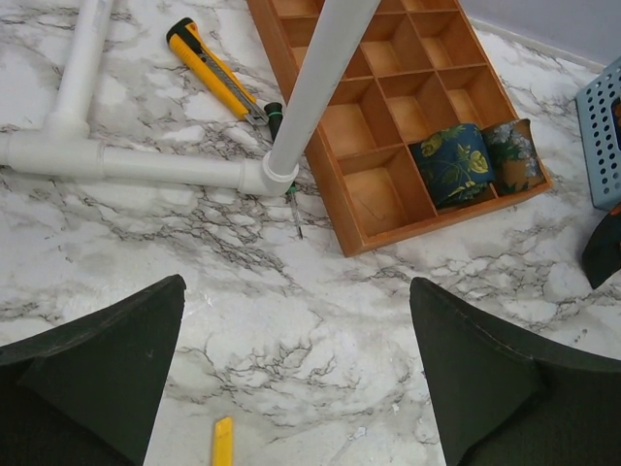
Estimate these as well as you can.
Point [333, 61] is nineteen centimetres above the work surface.
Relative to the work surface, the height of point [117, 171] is two centimetres.
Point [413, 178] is four centimetres above the work surface.
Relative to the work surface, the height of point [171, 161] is three centimetres.
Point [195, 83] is zero centimetres above the work surface.
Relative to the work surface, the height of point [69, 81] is three centimetres.
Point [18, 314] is zero centimetres above the work surface.
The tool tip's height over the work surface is twenty-one centimetres.
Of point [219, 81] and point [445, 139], point [219, 81] is lower.
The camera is thirty-five centimetres above the work surface.
